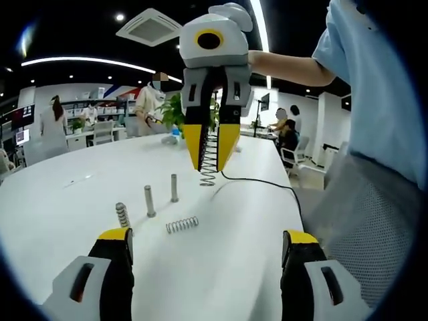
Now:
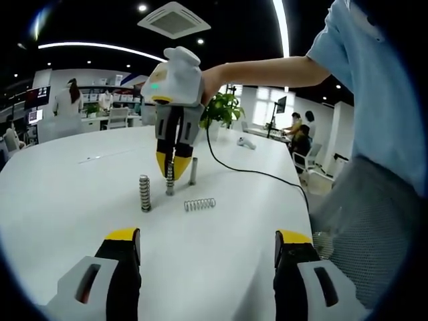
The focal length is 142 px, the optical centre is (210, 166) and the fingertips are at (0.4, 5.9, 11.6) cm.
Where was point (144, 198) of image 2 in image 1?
[122, 221]
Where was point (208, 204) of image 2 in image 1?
[191, 224]
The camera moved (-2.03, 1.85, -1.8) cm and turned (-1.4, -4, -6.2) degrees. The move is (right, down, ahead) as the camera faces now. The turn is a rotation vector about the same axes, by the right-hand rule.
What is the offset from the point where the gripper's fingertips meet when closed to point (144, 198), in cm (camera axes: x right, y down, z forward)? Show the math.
In image 1: (122, 221)
Lens distortion: too large to triangulate
Depth by eye ≈ 18.5 cm
Right of the camera ≈ -9.4 cm
Down from the camera ≈ 4.6 cm
Offset = (right, down, depth) - fingertips = (-9.4, 4.6, 18.5) - (0.4, 5.9, 11.6) = (-9.8, -1.3, 6.9) cm
Between the fingers? no
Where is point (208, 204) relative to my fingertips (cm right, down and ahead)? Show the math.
In image 1: (191, 224)
Lens distortion: too large to triangulate
Depth by eye ≈ 23.9 cm
Right of the camera ≈ -0.3 cm
Down from the camera ≈ 6.7 cm
Offset = (right, down, depth) - fingertips = (-0.3, 6.7, 23.9) - (0.4, 5.9, 11.6) = (-0.7, 0.8, 12.3) cm
Between the fingers? no
